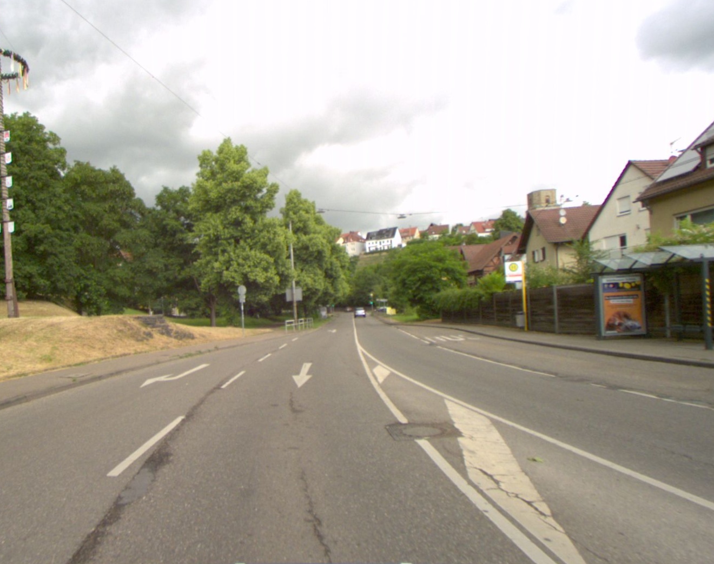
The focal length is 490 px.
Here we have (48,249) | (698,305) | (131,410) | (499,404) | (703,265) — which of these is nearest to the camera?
(131,410)

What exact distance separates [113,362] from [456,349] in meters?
13.0

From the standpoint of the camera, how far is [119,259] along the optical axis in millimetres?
49421

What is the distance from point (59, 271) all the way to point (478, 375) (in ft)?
115

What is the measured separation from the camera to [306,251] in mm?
52810

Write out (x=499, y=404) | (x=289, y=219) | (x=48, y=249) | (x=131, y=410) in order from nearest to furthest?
(x=131, y=410) < (x=499, y=404) < (x=48, y=249) < (x=289, y=219)

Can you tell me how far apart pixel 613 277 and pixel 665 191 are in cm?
1288

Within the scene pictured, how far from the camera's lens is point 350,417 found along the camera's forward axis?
25.5ft

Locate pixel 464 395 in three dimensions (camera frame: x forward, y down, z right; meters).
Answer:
(9.98, 2.17, 1.87)

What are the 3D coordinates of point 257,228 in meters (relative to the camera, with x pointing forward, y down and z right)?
(37.51, -4.14, -8.01)

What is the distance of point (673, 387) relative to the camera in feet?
35.4

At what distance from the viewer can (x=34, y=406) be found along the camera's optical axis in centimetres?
806

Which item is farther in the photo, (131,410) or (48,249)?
(48,249)

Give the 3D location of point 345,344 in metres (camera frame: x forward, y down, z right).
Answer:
(24.47, 3.05, -0.88)

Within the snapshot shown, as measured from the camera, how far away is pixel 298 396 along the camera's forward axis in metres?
9.71

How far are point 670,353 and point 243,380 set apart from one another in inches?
436

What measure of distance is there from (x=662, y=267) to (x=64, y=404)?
52.2 ft

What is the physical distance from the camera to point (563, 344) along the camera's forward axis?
63.1 feet

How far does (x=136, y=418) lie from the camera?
7452 mm

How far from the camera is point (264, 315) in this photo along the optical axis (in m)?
76.3

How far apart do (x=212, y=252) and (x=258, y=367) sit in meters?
24.1

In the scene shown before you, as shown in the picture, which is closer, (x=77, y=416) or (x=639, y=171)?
(x=77, y=416)

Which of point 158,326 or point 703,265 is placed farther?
point 158,326
